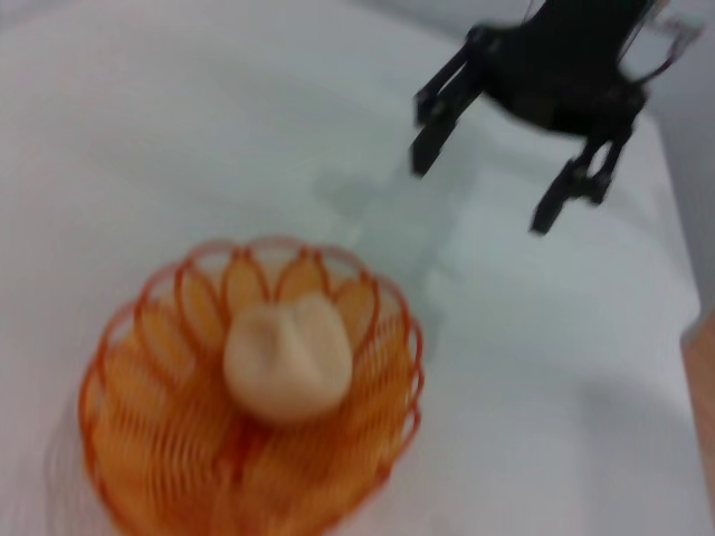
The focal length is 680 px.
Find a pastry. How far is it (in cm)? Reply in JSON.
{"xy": [288, 360], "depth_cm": 28.0}
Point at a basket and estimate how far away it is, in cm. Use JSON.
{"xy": [168, 447], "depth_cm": 27.7}
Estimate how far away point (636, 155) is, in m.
0.67
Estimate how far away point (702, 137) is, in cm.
78.2
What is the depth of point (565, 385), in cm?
39.2
